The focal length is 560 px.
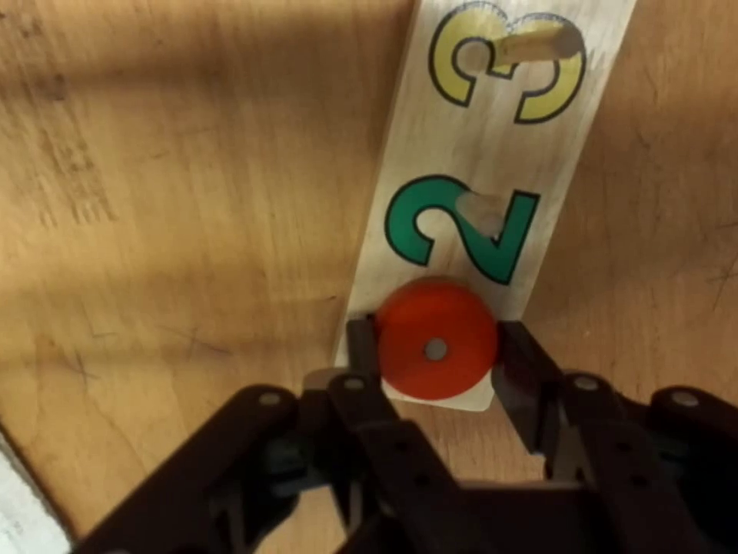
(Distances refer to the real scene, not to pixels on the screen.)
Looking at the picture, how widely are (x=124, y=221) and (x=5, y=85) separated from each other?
0.154 feet

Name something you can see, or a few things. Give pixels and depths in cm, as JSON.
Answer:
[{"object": "tray", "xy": [478, 150], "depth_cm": 16.3}, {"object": "block", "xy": [437, 335], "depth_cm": 16.3}]

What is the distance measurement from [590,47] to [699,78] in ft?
0.12

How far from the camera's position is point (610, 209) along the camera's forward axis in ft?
0.58

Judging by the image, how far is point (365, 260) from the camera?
173mm

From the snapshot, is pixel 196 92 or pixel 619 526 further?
pixel 196 92

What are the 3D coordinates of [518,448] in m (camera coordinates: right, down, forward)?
(0.054, 0.062, 0.207)

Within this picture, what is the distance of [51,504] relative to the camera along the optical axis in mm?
197

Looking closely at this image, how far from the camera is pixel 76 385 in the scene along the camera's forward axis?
182 mm

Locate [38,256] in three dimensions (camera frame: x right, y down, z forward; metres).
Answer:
(-0.101, -0.006, 0.166)

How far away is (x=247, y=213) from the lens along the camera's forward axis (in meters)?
0.17

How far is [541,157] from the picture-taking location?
0.543 feet

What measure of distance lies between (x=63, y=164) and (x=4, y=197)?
0.068 ft

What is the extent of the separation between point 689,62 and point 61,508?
25.0cm

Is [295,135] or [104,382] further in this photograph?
[104,382]

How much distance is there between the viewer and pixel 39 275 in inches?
6.61

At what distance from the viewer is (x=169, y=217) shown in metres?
0.17
